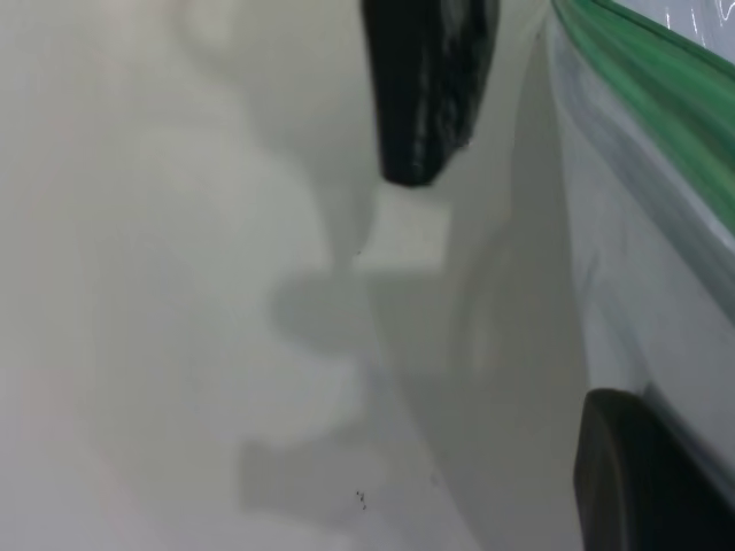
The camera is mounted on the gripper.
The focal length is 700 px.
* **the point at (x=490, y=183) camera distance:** 28.1 centimeters
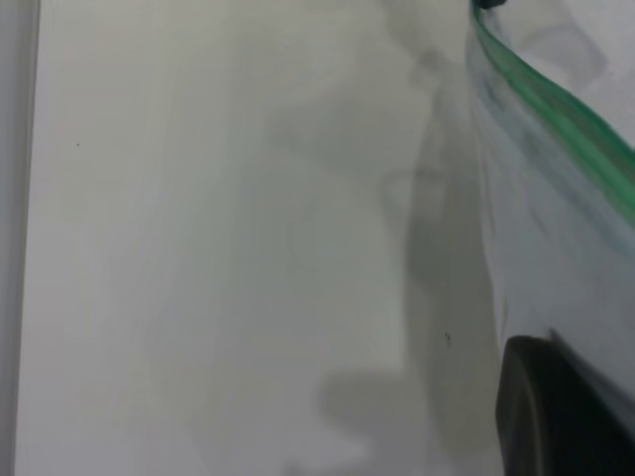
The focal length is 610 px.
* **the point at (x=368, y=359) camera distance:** 31.4 centimeters
